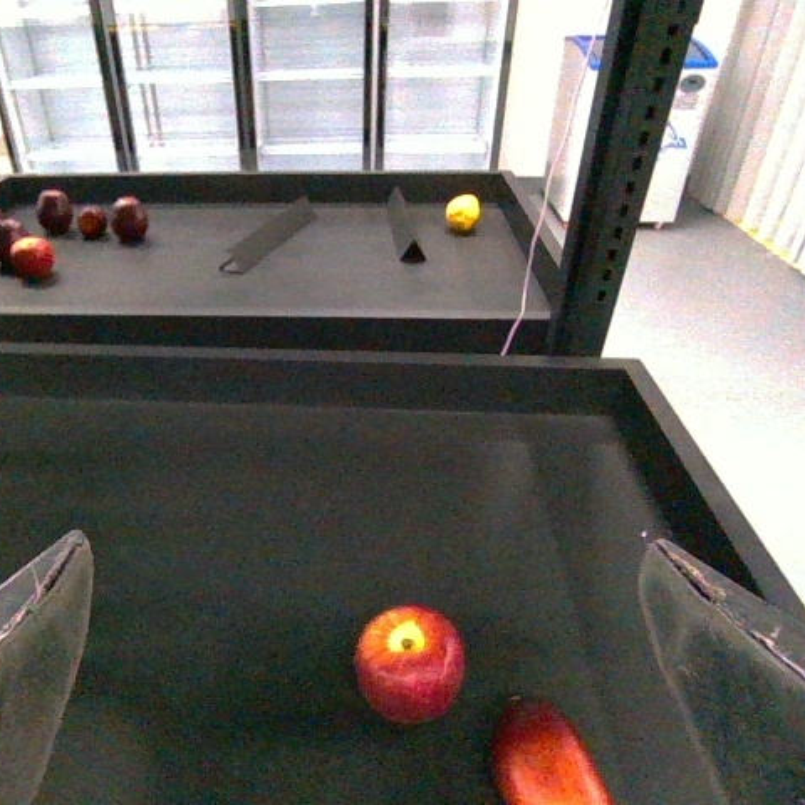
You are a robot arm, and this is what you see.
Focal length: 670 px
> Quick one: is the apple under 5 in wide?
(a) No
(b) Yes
(b) Yes
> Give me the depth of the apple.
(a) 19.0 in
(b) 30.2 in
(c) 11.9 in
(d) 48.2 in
(a) 19.0 in
